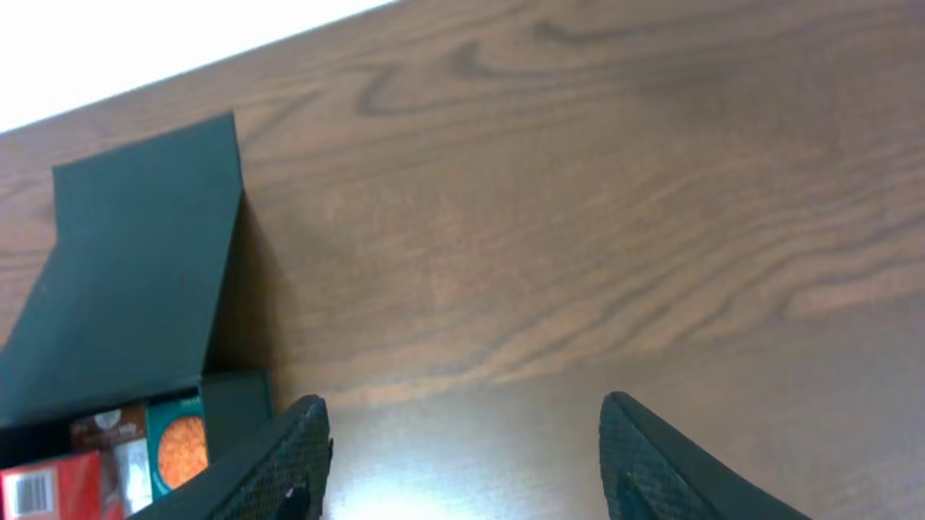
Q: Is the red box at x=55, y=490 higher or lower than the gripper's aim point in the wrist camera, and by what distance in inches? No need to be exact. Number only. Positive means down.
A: 9
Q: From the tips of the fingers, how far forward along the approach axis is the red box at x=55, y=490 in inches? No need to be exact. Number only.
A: 6
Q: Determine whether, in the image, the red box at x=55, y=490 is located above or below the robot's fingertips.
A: below
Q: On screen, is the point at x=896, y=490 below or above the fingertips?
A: below
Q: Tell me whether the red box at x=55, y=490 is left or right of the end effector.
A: left
